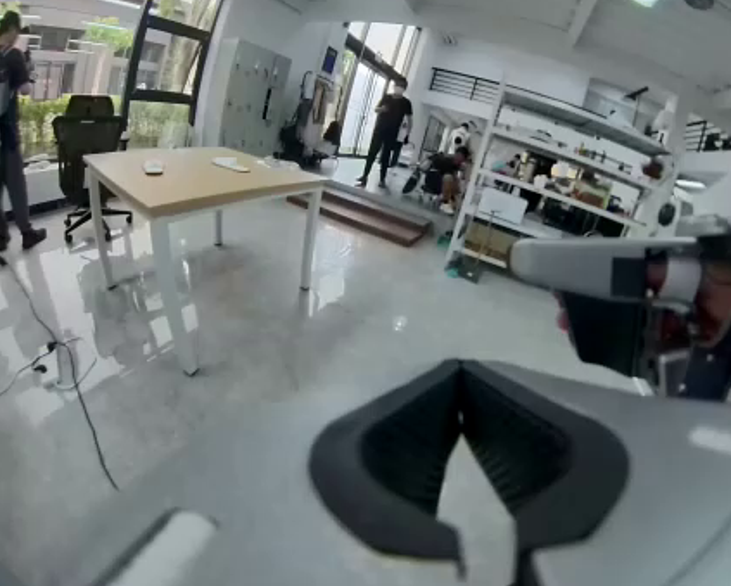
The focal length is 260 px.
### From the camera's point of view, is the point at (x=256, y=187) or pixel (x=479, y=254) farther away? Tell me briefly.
Pixel (x=479, y=254) is further away.

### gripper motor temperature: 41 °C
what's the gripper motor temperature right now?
the gripper motor is at 41 °C.

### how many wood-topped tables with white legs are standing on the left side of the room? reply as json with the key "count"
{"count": 1}

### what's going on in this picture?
it's a wrist-camera view of a bright room with a shiny floor, a light wood-topped table with white legs, some shelving and a few people in the background, with a black gripper up close.

